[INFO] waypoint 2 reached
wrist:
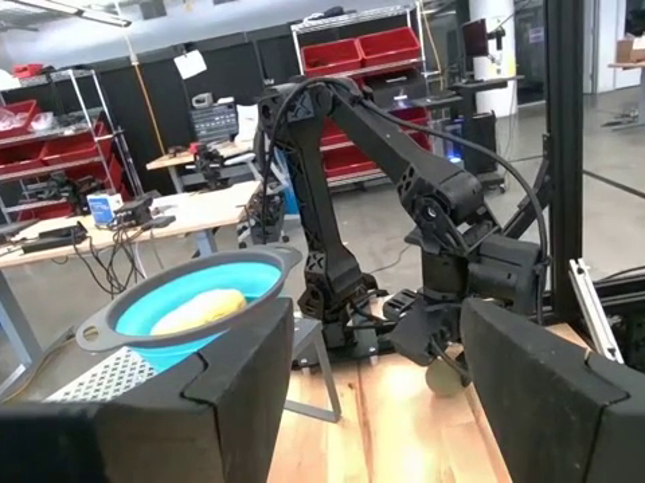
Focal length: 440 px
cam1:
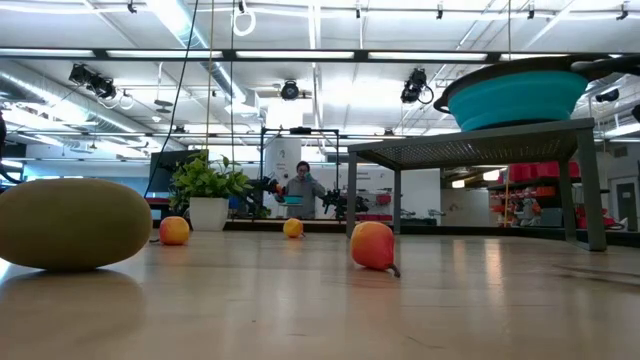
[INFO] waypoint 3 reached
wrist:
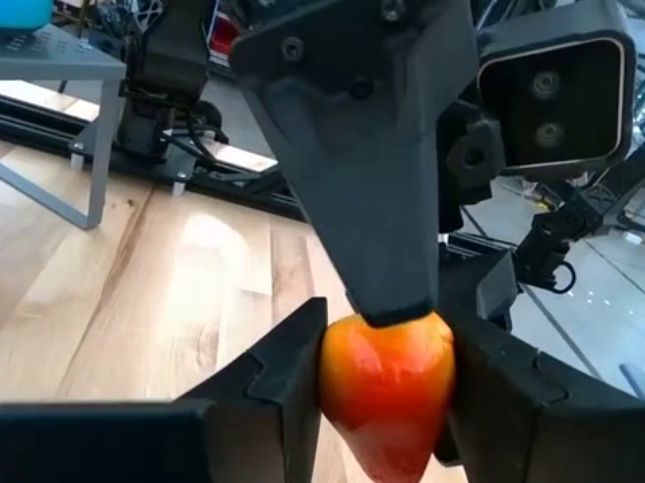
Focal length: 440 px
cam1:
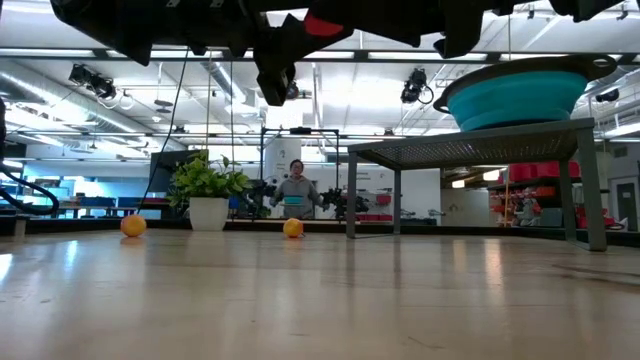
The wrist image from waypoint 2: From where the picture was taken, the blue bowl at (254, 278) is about 21.8 inches away.
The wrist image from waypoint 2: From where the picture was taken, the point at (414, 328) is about 19.6 inches away.
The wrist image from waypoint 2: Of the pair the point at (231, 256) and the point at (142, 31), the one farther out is the point at (142, 31).
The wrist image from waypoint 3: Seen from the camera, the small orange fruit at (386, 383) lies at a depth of 3.1 inches.
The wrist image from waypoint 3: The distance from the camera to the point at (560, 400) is 2.2 inches.
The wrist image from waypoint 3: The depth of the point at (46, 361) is 10.9 inches.
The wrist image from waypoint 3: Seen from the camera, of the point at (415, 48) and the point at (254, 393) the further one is the point at (415, 48).
